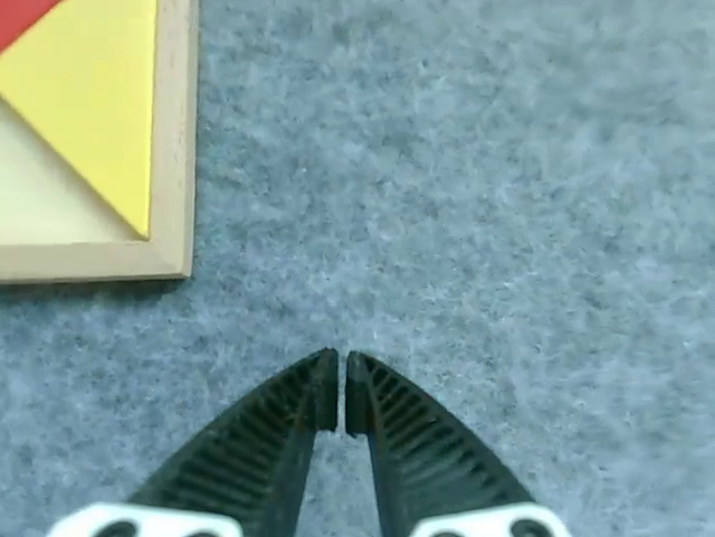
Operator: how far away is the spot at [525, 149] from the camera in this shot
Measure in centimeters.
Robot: 15.4cm
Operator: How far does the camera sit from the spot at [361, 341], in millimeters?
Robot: 145mm
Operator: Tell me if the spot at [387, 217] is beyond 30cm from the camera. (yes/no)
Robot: no
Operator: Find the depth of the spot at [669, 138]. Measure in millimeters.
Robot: 155mm
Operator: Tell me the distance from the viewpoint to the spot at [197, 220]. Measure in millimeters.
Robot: 149mm
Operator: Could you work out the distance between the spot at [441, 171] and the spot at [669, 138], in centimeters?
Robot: 7.1cm
